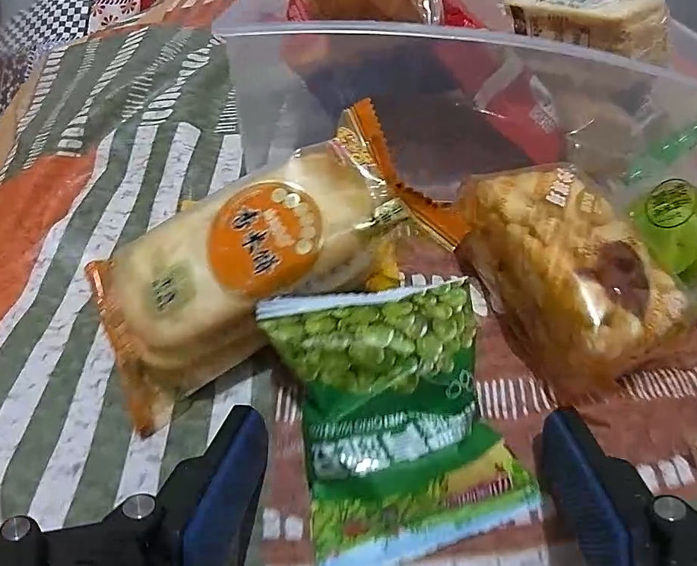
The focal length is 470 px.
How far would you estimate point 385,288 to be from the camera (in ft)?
0.40

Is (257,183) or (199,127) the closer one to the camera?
(257,183)

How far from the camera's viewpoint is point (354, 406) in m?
0.11

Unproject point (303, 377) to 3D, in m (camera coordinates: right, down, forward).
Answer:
(-0.011, 0.022, 0.110)

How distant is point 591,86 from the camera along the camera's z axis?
134 mm

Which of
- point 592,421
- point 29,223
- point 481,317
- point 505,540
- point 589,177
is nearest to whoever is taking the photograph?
point 505,540

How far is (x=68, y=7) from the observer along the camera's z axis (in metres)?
0.67

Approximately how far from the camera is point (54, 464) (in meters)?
0.11

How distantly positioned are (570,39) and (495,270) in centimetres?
12.6

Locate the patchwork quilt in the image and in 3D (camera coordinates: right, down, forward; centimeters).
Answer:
(26,257), at (-13.7, -1.1, 16.3)

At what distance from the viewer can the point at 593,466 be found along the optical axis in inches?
3.16

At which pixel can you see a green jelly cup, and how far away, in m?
(679, 235), 0.128 m

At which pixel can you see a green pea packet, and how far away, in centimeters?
[399,385], 10.9 centimeters

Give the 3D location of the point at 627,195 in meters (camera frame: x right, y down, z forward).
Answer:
(0.119, -0.039, 0.173)

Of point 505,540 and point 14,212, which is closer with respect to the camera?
point 505,540

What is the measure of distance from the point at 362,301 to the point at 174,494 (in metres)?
0.06

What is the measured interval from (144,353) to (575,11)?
21.4cm

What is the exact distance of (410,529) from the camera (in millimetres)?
98

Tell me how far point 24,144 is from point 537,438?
30.7cm

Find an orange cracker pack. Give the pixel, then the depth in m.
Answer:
[238, 273], 0.114 m

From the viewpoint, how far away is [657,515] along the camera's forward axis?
0.06 metres

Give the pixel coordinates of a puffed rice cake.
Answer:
(574,289)
